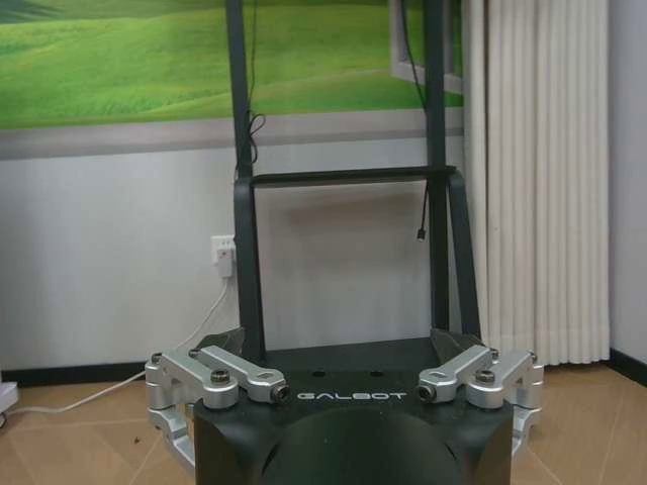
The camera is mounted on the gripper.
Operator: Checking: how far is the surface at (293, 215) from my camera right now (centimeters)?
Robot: 117.1
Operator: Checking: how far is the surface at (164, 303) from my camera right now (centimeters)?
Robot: 118.3
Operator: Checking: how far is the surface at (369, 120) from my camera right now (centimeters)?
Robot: 114.8
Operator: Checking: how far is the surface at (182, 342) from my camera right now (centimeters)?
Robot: 119.1
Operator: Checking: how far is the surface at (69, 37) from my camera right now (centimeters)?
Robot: 108.3
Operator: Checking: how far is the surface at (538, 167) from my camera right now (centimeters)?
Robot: 104.1
